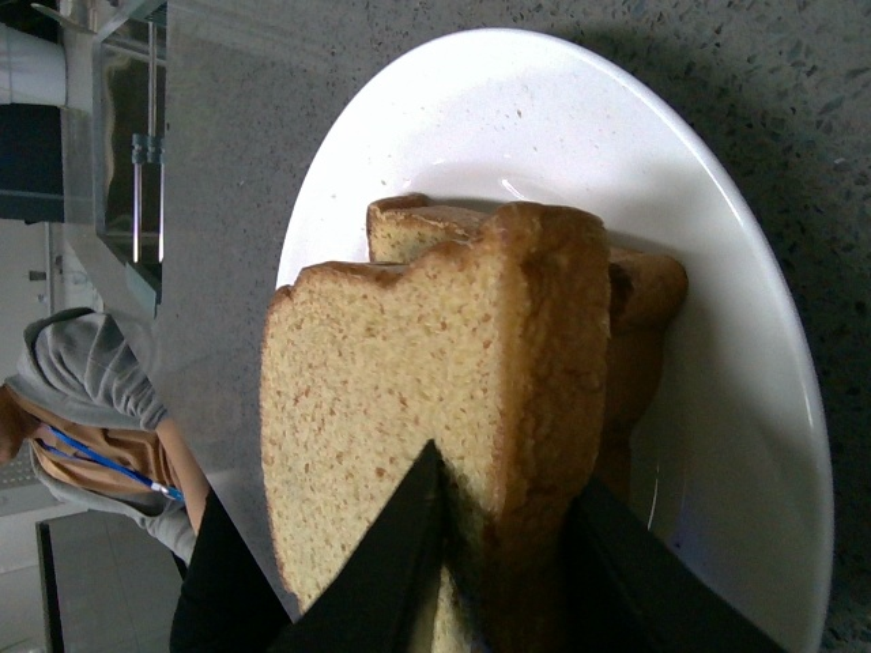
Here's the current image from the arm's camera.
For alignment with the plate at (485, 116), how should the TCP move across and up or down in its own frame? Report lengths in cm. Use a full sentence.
The in-plane displacement from the gripper axis to the plate at (485, 116) amounts to 0.5 cm right and 4.8 cm up.
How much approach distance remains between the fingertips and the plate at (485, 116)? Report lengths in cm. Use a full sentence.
Along the tool axis, the plate at (485, 116) sits beyond the tool tip by 7.7 cm.
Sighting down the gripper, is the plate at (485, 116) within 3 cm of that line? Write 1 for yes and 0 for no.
0
